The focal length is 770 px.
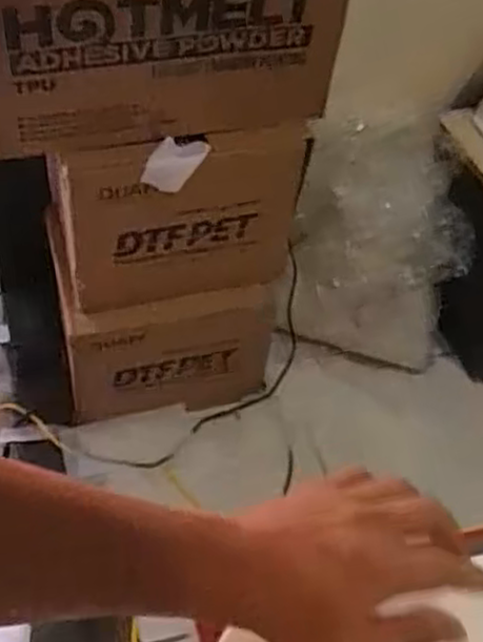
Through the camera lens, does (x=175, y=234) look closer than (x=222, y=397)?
Yes

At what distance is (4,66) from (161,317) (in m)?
0.54

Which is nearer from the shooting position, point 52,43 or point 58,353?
point 52,43

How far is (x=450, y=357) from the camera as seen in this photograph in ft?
5.63

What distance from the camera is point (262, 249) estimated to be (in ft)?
4.43

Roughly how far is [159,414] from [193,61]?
75.9 centimetres

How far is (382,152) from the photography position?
5.455ft

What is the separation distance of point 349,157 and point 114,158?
714 mm

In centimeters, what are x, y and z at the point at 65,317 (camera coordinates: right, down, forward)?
(-29.9, -0.7, 130.2)

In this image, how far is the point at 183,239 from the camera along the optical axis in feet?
4.12

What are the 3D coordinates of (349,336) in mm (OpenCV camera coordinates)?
(228, 28, 1679)

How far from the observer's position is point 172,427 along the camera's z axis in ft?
5.26

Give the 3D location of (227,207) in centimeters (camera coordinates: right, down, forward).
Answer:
(-2.2, -18.3, 122.5)

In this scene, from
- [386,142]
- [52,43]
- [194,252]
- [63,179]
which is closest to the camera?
[52,43]

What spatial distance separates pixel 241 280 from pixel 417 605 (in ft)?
3.20

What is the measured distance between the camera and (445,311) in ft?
5.38

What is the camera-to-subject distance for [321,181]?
175.0 cm

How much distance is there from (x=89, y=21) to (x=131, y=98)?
14.4cm

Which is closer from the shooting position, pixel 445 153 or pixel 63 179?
pixel 63 179

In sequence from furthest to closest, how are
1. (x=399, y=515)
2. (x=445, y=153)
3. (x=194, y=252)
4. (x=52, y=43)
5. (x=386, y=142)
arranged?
(x=386, y=142), (x=445, y=153), (x=194, y=252), (x=52, y=43), (x=399, y=515)

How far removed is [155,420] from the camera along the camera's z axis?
158.2cm

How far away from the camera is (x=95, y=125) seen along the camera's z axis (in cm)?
108.9

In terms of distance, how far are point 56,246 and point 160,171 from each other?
24.6 centimetres
